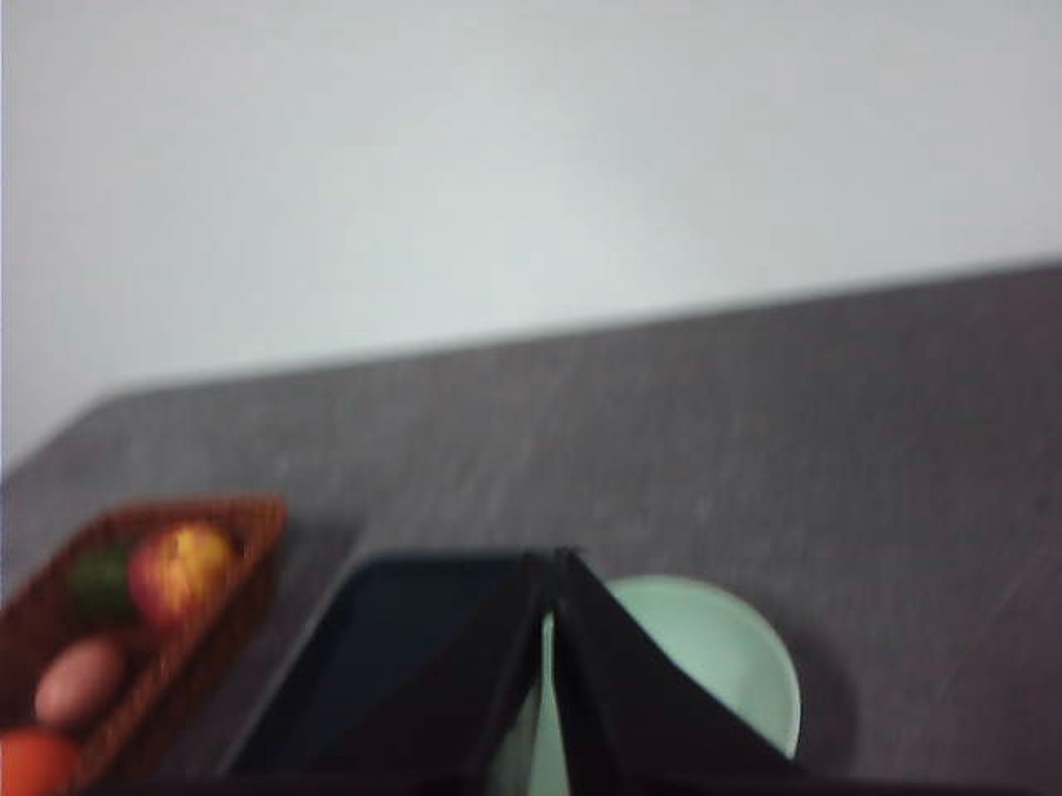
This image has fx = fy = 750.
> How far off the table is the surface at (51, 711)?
Its height is 36 mm.
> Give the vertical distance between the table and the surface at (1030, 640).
Its height is 0 mm.
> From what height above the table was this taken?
The camera is at 340 mm.
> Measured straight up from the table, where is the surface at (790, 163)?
Its height is 123 mm.
